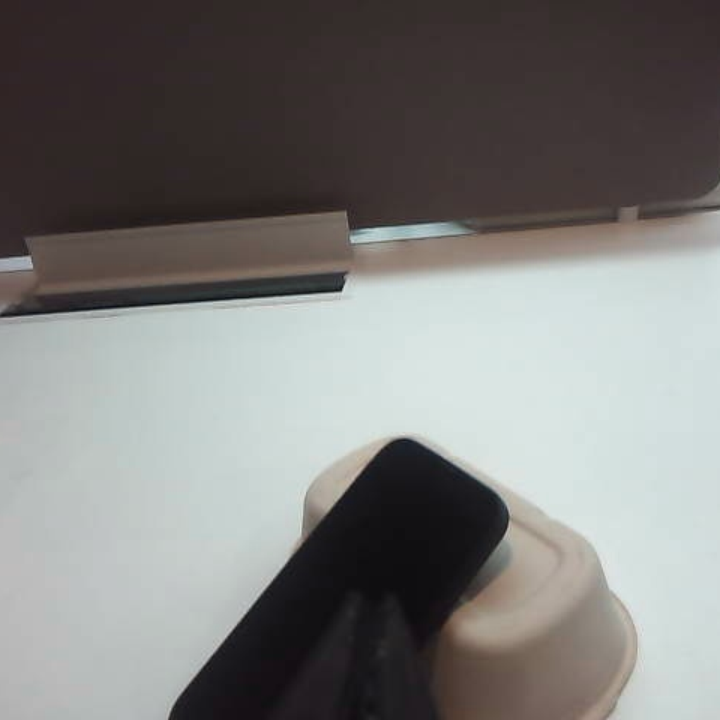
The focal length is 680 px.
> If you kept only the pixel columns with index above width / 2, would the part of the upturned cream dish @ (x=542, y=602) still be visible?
yes
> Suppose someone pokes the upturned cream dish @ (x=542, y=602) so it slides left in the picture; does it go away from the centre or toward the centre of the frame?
toward the centre
